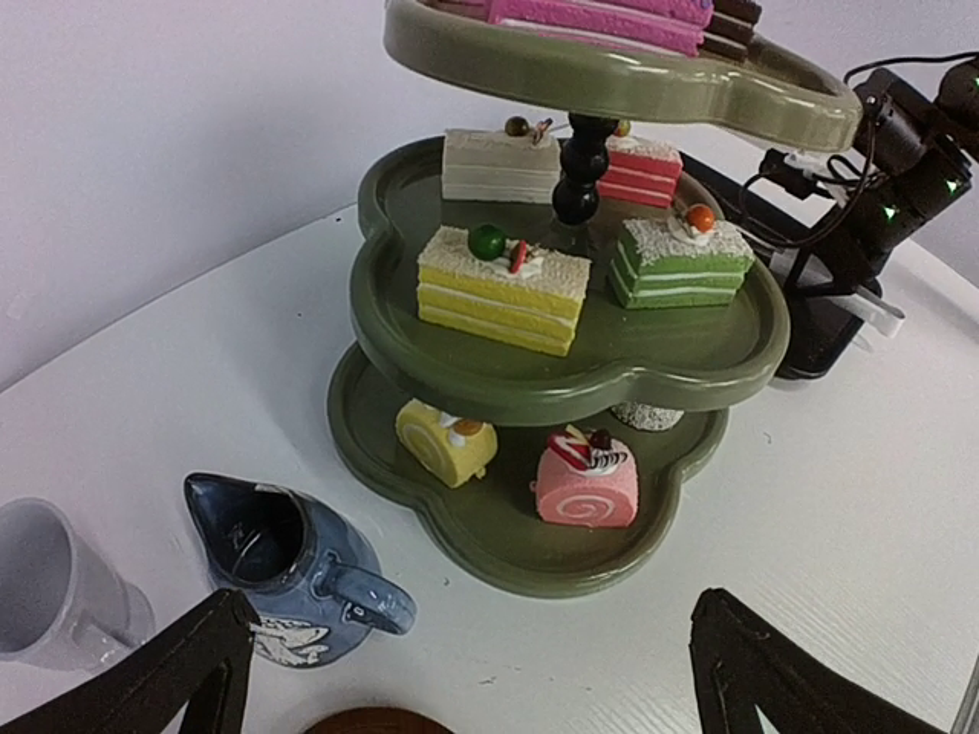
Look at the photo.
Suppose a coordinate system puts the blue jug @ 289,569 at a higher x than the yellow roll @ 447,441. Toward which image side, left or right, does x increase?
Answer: Left
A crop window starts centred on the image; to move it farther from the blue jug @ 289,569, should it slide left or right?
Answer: Right
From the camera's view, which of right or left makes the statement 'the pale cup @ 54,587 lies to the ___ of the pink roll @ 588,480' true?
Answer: Left
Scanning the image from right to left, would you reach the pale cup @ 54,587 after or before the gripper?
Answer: After
